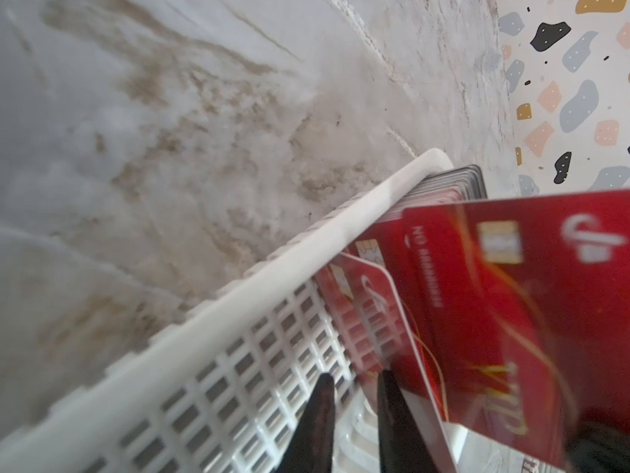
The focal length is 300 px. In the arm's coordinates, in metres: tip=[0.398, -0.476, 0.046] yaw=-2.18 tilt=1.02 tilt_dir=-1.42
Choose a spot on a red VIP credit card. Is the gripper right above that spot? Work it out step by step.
Red VIP credit card: pixel (532, 270)
Spot straight below the gripper: (306, 370)
Error right in the picture ≈ 0.005 m
Error up in the picture ≈ 0.035 m
Picture right, in the arm's axes = (cos(yaw), sin(yaw)) = (cos(-2.18), sin(-2.18)) = (-0.572, -0.820)
Picture up, in the arm's axes = (-sin(yaw), cos(yaw)) = (0.820, -0.572)
Move = error right × picture right + error up × picture up = 0.005 × (-0.572, -0.820) + 0.035 × (0.820, -0.572) = (0.026, -0.024) m
Goal = tip + move = (0.398, -0.476) + (0.026, -0.024) = (0.424, -0.500) m
Length of the move = √(0.026² + (-0.024)²) = 0.035 m
Lined up (within 0.02 m)? 0.035 ≥ 0.02, so no
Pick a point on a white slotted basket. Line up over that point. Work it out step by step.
White slotted basket: pixel (198, 404)
Spot straight below the gripper: (306, 370)
Error right in the picture ≈ -0.039 m
Error up in the picture ≈ 0.001 m
Picture right, in the arm's axes = (cos(yaw), sin(yaw)) = (cos(-2.18), sin(-2.18)) = (-0.572, -0.820)
Picture up, in the arm's axes = (-sin(yaw), cos(yaw)) = (0.820, -0.572)
Move = error right × picture right + error up × picture up = -0.039 × (-0.572, -0.820) + 0.001 × (0.820, -0.572) = (0.023, 0.031) m
Goal = tip + move = (0.398, -0.476) + (0.023, 0.031) = (0.421, -0.445) m
Length of the move = √(0.023² + 0.031²) = 0.039 m
Lined up before the move (within 0.02 m)? 0.039 ≥ 0.02, so no
